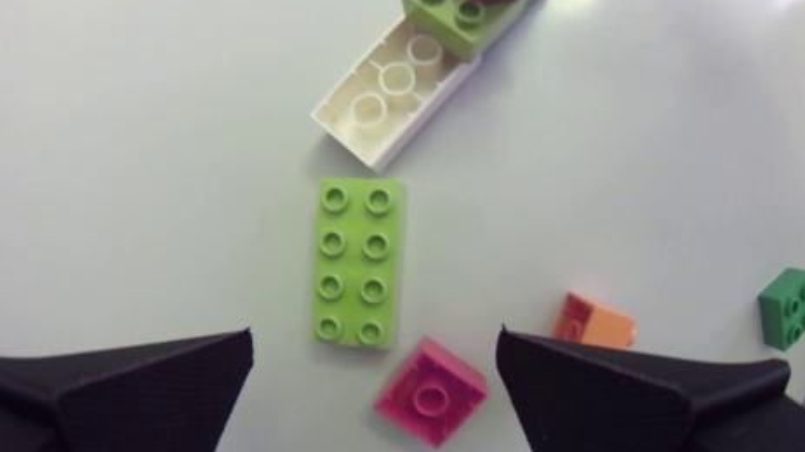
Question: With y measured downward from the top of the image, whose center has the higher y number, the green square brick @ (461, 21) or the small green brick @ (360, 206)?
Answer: the small green brick

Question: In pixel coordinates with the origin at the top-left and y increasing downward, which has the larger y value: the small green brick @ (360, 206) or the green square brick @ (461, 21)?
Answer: the small green brick

